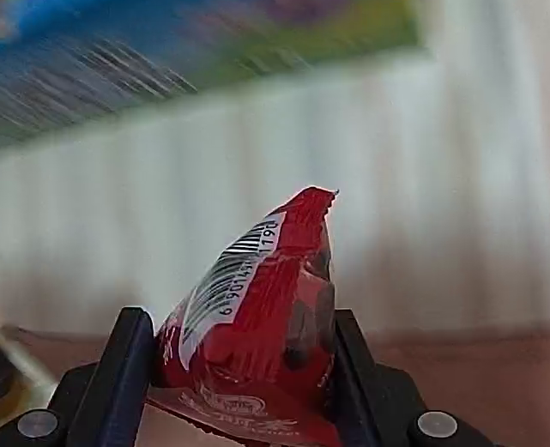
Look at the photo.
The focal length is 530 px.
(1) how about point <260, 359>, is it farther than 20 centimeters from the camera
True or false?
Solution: False.
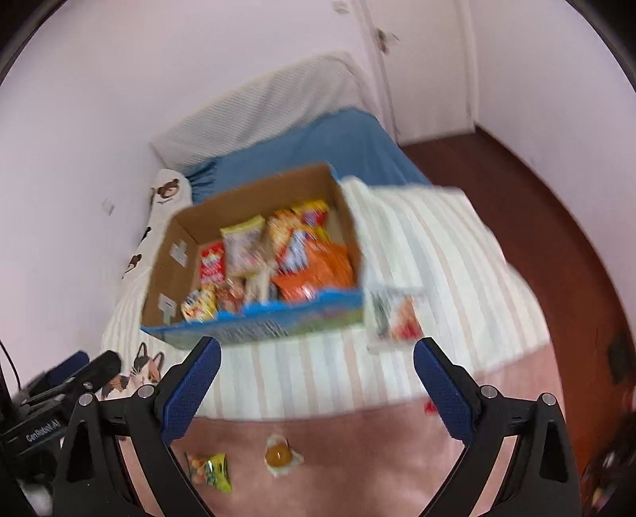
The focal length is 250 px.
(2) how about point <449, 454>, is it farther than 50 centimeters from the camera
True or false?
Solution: False.
